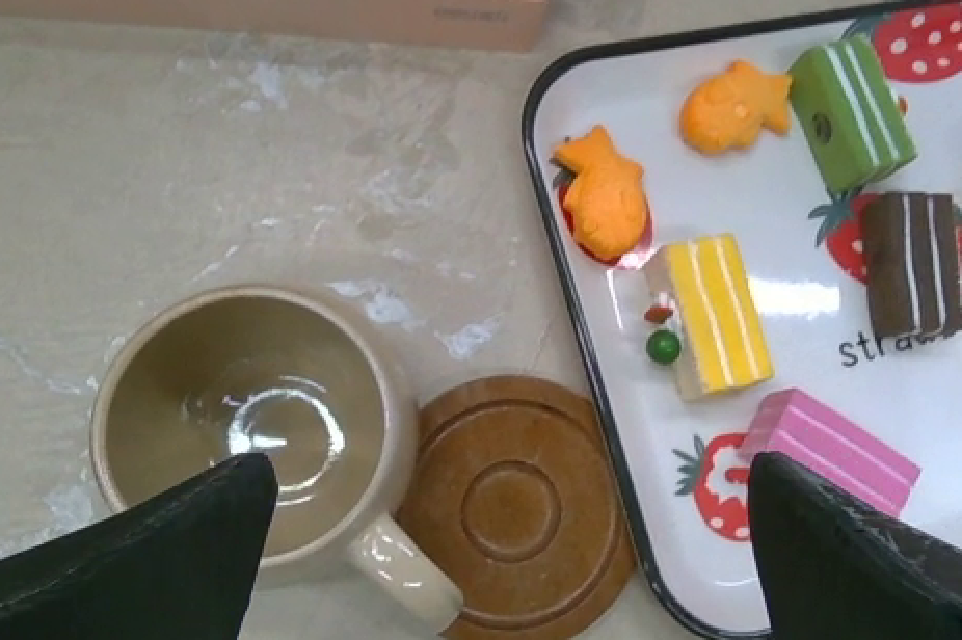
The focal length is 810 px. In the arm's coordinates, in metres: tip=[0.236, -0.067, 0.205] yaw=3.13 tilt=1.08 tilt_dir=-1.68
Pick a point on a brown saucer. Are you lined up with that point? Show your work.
Brown saucer: at (524, 505)
Where the gripper would land if lowered straight down: (444, 505)
Offset right in the image ≈ 0.033 m
Offset up in the image ≈ -0.001 m
Image right, in the arm's axes = (cos(yaw), sin(yaw)) = (cos(3.13), sin(3.13)) = (-1.000, 0.012)
Image up, in the arm's axes = (-sin(yaw), cos(yaw)) = (-0.012, -1.000)
Move = offset right × image right + offset up × image up = 0.033 × (-1.000, 0.012) + (-0.001) × (-0.012, -1.000) = (-0.033, 0.001) m
Target = tip + move = (0.236, -0.067) + (-0.033, 0.001) = (0.203, -0.066) m
Distance to move = √((-0.033)² + 0.001²) = 0.033 m
Lined up (within 0.02 m)? 0.033 ≥ 0.02, so no
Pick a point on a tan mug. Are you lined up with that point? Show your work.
Tan mug: at (252, 422)
Where the gripper would land if lowered straight down: (444, 505)
Offset right in the image ≈ -0.074 m
Offset up in the image ≈ 0.029 m
Image right, in the arm's axes = (cos(yaw), sin(yaw)) = (cos(3.13), sin(3.13)) = (-1.000, 0.012)
Image up, in the arm's axes = (-sin(yaw), cos(yaw)) = (-0.012, -1.000)
Move = offset right × image right + offset up × image up = -0.074 × (-1.000, 0.012) + 0.029 × (-0.012, -1.000) = (0.074, -0.030) m
Target = tip + move = (0.236, -0.067) + (0.074, -0.030) = (0.310, -0.097) m
Distance to move = √(0.074² + (-0.030)²) = 0.080 m
Lined up (within 0.02 m)? 0.080 ≥ 0.02, so no
